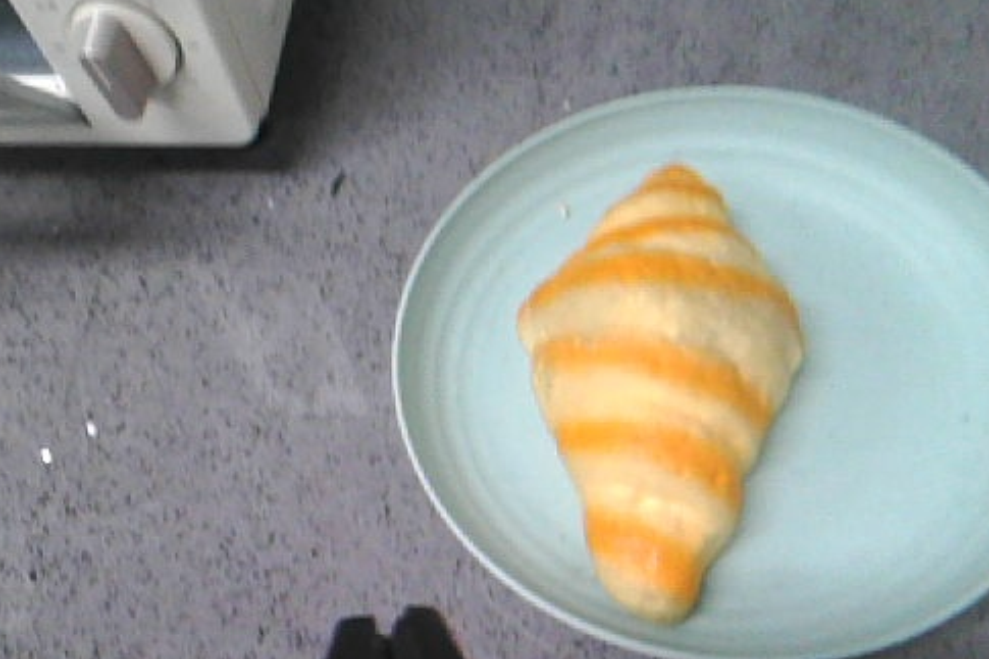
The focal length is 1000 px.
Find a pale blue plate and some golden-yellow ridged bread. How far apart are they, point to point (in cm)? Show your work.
Pale blue plate: at (896, 484), depth ≈ 30.0 cm
Golden-yellow ridged bread: at (661, 337), depth ≈ 28.4 cm
Gap in the image plane ≈ 8.5 cm
Depth gap = 30.0 − 28.4 = 1.6 cm
Distance = √(gap in the image plane² + depth gap²) = √(8.5² + 1.6²) = 8.6 cm
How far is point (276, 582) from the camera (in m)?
0.323
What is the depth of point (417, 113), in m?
0.397
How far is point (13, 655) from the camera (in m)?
0.326
